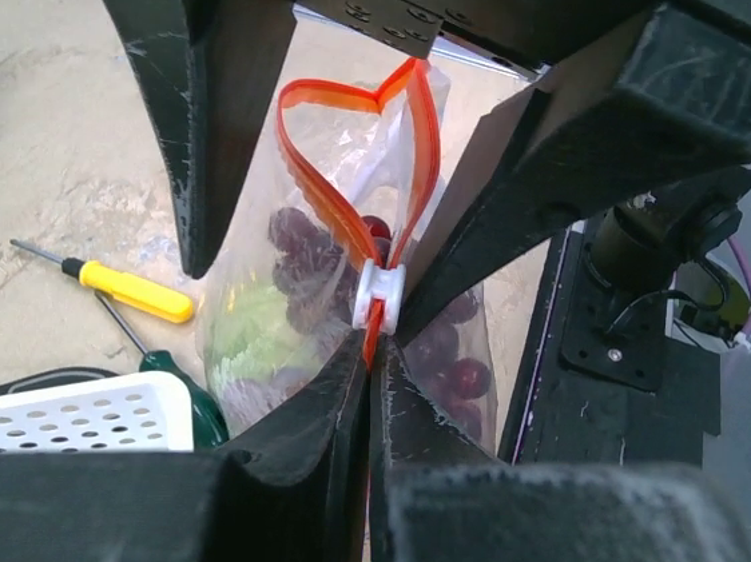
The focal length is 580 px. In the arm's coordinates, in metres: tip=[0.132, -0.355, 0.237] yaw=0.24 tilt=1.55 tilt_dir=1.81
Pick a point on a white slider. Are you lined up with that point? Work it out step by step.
White slider: pixel (380, 295)
Going straight down, the gripper lands at: (360, 558)
Gap right in the image ≈ 0.001 m
Gap up in the image ≈ 0.012 m
Image right, in the arm's axes = (cos(yaw), sin(yaw)) = (cos(0.24), sin(0.24)) = (0.971, 0.238)
Image up, in the arm's axes = (-sin(yaw), cos(yaw)) = (-0.238, 0.971)
Move = gap right * image right + gap up * image up = 0.001 * (0.971, 0.238) + 0.012 * (-0.238, 0.971) = (-0.002, 0.012) m
Goal = tip + move = (0.132, -0.355) + (-0.002, 0.012) = (0.130, -0.343) m
Length of the move = sqrt((-0.002)^2 + 0.012^2) = 0.012 m
Lined up (within 0.02 m)? 0.012 < 0.02, so yes
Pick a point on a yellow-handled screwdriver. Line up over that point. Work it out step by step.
Yellow-handled screwdriver: pixel (123, 290)
Going straight down, the gripper lands at: (360, 558)
Gap right in the image ≈ -0.170 m
Gap up in the image ≈ 0.157 m
Image right, in the arm's axes = (cos(yaw), sin(yaw)) = (cos(0.24), sin(0.24)) = (0.971, 0.238)
Image up, in the arm's axes = (-sin(yaw), cos(yaw)) = (-0.238, 0.971)
Move = gap right * image right + gap up * image up = -0.170 * (0.971, 0.238) + 0.157 * (-0.238, 0.971) = (-0.202, 0.112) m
Goal = tip + move = (0.132, -0.355) + (-0.202, 0.112) = (-0.070, -0.243) m
Length of the move = sqrt((-0.202)^2 + 0.112^2) = 0.231 m
Lined up already (within 0.02 m)? 0.231 >= 0.02, so no
